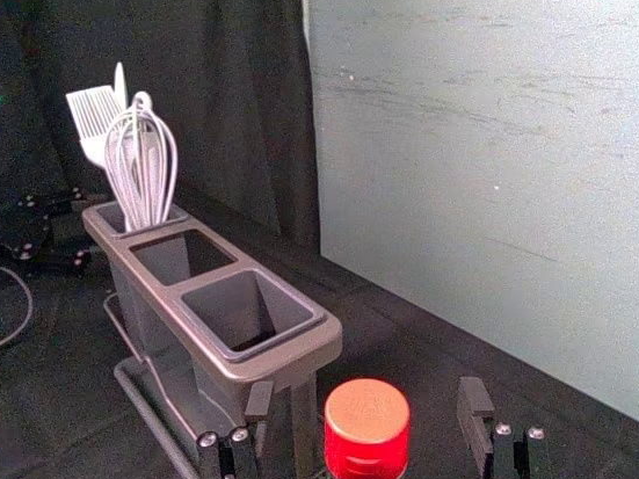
**Determine whether the red cap is located at a distance greater than 7 centimetres from the camera. Return a boolean. (Use 'unknown' if it's out of view.)**
true

**need distance the spot at [5, 50] to the spot at [465, 254]
I need it in centimetres.**
approximately 81.8 centimetres

**Is a dark curtain in the frame? Return a boolean.**
true

